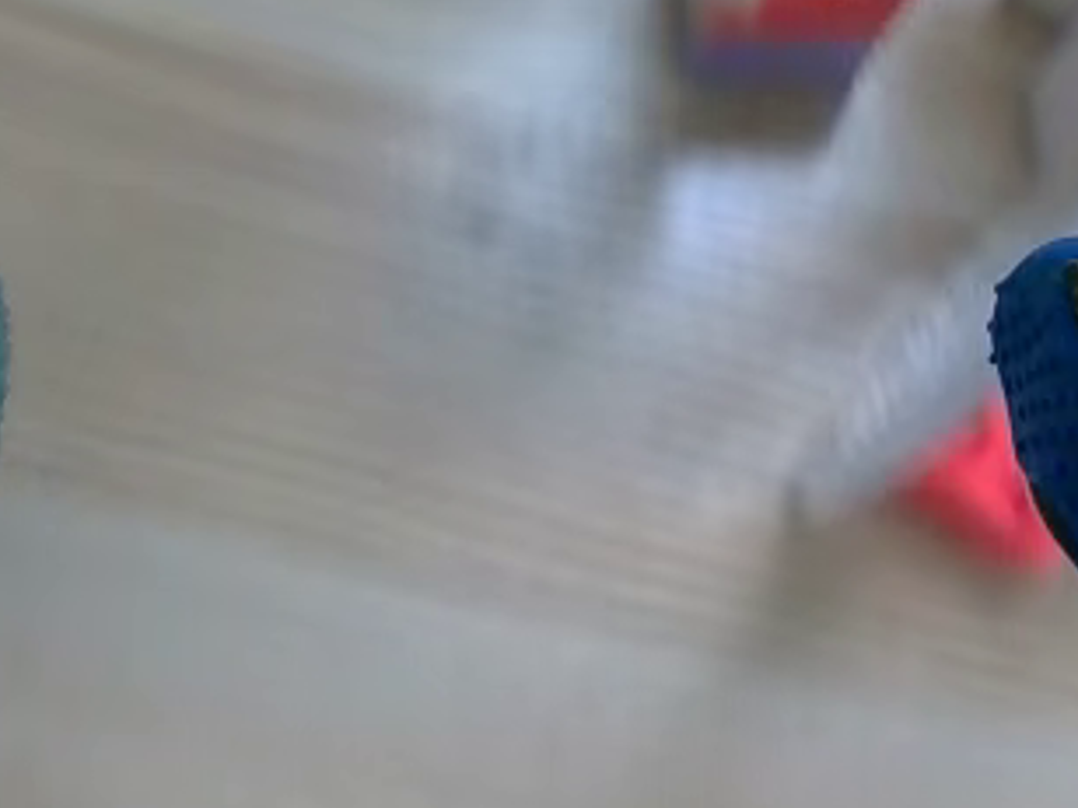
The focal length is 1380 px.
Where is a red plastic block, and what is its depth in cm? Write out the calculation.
Pixel: (974, 494)
Edge pixels: (945, 444), (1063, 562)
Size in the image = sqrt((1063 - 945)**2 + (562 - 444)**2) = 167 px
True size ~ 2.9 cm
Distance from the camera = focal length * true size / size in the image = 1380 * 2.9 / 167 = 24.0 cm
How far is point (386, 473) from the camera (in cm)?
22.5
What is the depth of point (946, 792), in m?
0.22
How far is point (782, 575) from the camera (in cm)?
22.8
